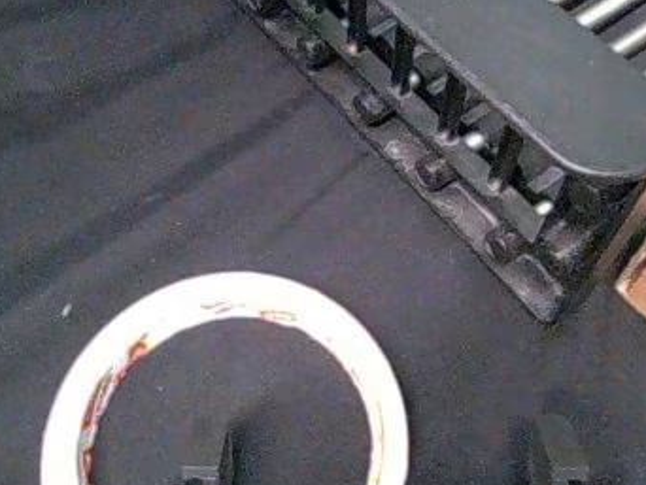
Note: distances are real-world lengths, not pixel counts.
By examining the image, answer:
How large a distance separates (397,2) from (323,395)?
10.7cm

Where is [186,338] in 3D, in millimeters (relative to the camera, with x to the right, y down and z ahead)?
(-39, 28, 218)

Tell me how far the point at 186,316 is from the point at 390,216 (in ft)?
0.230

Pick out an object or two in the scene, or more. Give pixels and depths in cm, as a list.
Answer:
- white tape [229,299]: 21.6 cm

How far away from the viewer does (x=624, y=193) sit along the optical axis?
0.159 meters

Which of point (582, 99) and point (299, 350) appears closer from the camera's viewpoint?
point (582, 99)

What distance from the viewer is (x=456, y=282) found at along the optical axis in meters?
0.223

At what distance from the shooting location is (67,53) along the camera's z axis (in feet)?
0.907

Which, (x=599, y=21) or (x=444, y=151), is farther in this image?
(x=599, y=21)

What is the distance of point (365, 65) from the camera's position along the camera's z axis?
24.2 centimetres

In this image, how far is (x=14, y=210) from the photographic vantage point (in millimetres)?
242

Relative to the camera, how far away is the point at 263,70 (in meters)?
0.269

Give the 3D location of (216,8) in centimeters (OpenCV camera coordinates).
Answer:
(-4.1, -9.1, 28.7)

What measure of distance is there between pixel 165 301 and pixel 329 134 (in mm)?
81

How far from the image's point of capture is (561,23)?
0.508 ft

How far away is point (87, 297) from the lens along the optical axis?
0.738 feet

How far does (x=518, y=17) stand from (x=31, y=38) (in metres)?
0.198

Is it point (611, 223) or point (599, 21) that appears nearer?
point (611, 223)
